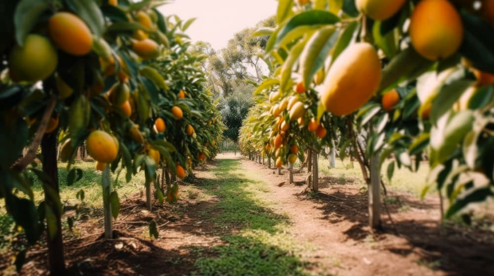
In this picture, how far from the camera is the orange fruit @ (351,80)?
Roughly 515 millimetres
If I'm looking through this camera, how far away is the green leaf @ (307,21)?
Roughly 590 millimetres
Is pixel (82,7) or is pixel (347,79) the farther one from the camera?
Pixel (82,7)
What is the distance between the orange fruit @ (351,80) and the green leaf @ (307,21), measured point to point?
Roughly 160 millimetres
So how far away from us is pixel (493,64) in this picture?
Roughly 451 millimetres
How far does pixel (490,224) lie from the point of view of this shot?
Roughly 491 millimetres
